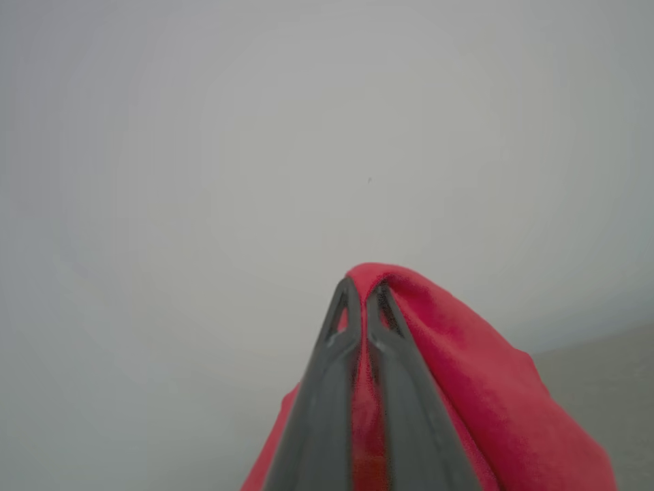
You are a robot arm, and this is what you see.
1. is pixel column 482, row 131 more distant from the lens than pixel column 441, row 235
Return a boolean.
false
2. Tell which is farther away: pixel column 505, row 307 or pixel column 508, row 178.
The more distant is pixel column 505, row 307.
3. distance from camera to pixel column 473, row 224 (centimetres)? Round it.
I'd say 52cm.
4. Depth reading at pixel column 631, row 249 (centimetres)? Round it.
Roughly 49cm.
